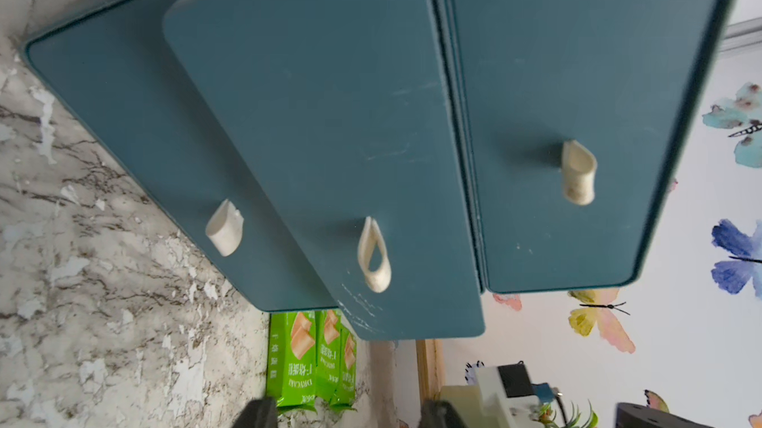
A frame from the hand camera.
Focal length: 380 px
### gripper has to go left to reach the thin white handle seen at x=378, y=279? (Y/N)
N.

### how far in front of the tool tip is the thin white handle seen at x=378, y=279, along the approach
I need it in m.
Close to 0.053 m.

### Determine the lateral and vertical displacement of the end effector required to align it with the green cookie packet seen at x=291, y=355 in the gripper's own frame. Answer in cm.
Go 4.0 cm to the left and 13.0 cm down.

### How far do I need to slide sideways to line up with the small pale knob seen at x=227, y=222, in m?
Estimate: 0.055 m to the left.

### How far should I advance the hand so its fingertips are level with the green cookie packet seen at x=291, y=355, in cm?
13.8 cm ahead.

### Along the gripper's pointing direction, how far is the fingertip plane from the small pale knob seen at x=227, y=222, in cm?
It's 8.9 cm.

